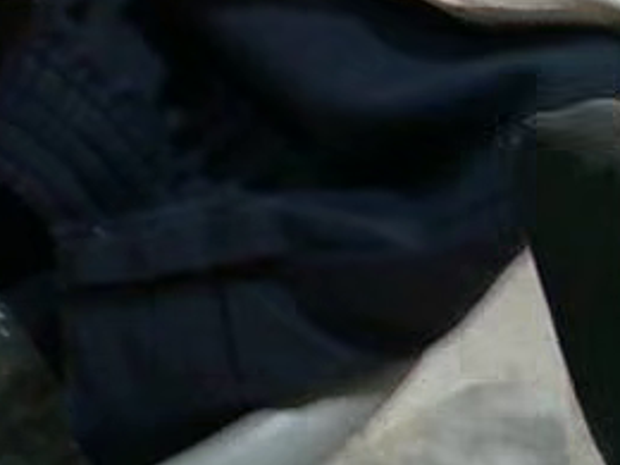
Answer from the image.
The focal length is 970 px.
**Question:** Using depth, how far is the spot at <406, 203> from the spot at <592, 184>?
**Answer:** 0.104 metres

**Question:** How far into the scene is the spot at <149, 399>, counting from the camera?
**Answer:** 0.195 metres

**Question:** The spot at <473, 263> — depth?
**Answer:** 0.187 metres

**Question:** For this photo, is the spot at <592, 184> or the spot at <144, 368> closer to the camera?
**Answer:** The spot at <592, 184>

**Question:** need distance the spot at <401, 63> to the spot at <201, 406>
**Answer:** 0.081 metres

